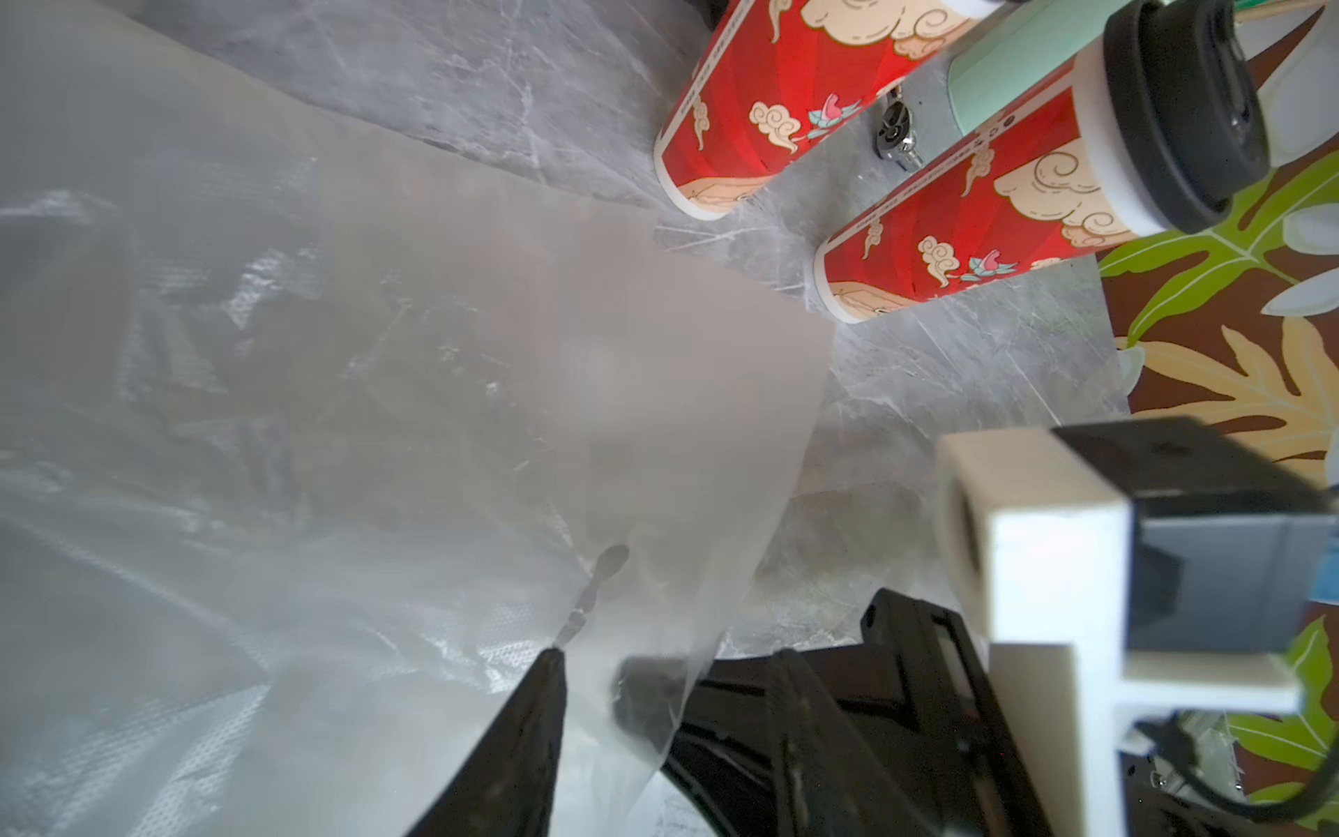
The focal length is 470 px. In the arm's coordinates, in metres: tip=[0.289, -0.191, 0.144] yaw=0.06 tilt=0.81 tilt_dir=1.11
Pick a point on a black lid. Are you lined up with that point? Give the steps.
Black lid: at (1178, 79)
Spot straight below the gripper: (530, 593)
Offset right in the image ≈ 0.172 m
Offset up in the image ≈ 0.169 m
Image right, in the arm's axes = (cos(yaw), sin(yaw)) = (cos(0.06), sin(0.06)) = (0.998, 0.060)
Image up, in the arm's axes = (-sin(yaw), cos(yaw)) = (-0.060, 0.998)
Move = offset right * image right + offset up * image up = 0.172 * (0.998, 0.060) + 0.169 * (-0.060, 0.998) = (0.162, 0.179) m
New position = tip + move = (0.289, -0.191) + (0.162, 0.179) = (0.451, -0.012) m
Distance to move = sqrt(0.162^2 + 0.179^2) = 0.241 m
Lined up (within 0.02 m)? 0.241 >= 0.02, so no
